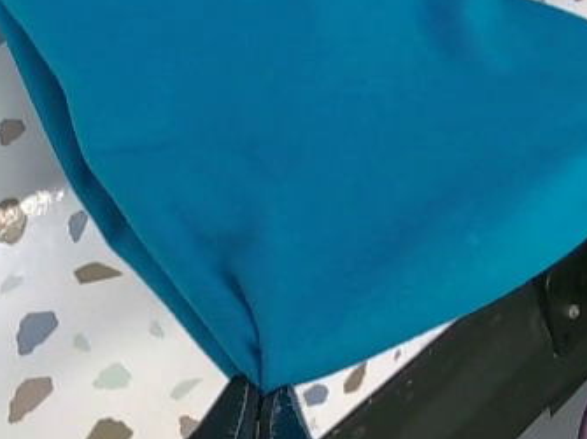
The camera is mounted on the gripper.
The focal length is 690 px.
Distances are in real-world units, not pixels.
Based on this photo, what's the distance between the point at [472, 366] and the point at [321, 126]?
approx. 0.242m
the depth at the point at [414, 306]?
approx. 0.169m
If I'm looking through this camera, how far away is the point at [431, 291]?
approx. 0.173m
Compute the depth of the point at [321, 126] in camera coordinates.
approx. 0.213m
I want to know how far the point at [128, 310] is from the point at [552, 147].
approx. 0.167m
